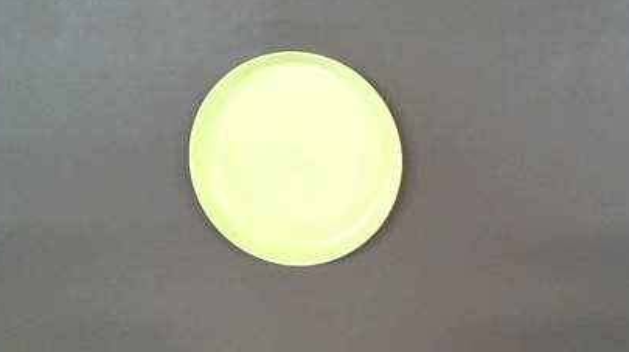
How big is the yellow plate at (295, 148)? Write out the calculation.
Physical size: about 18.4 cm
Edge pixels: (295, 53), (295, 264)
Size in the image = 264 - 53 = 211 px
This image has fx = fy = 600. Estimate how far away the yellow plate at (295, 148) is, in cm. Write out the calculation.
Distance from the camera = focal length * physical size / size in the image = 600 * 18.4 / 211 = 52.3 cm
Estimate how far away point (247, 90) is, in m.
0.515
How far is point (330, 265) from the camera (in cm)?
56.1
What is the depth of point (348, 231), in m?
0.545
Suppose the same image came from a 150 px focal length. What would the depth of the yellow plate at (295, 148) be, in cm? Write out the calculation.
Distance from the camera = focal length * physical size / size in the image = 150 * 18.4 / 211 = 13.1 cm
